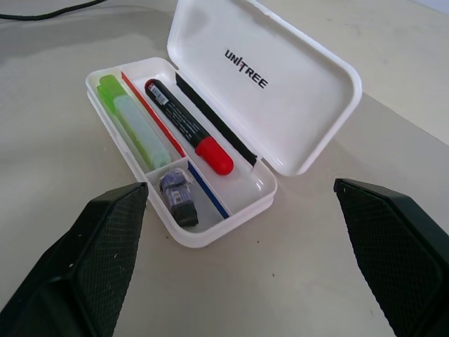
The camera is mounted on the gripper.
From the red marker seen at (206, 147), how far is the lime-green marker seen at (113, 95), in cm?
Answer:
9.4 cm.
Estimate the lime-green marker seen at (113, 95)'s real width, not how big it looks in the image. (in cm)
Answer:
1.8 cm.
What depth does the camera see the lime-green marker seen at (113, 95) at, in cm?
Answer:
23.7 cm.
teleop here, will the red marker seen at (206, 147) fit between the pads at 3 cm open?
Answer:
Yes.
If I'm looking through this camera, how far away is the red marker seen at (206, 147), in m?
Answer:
0.225 m.
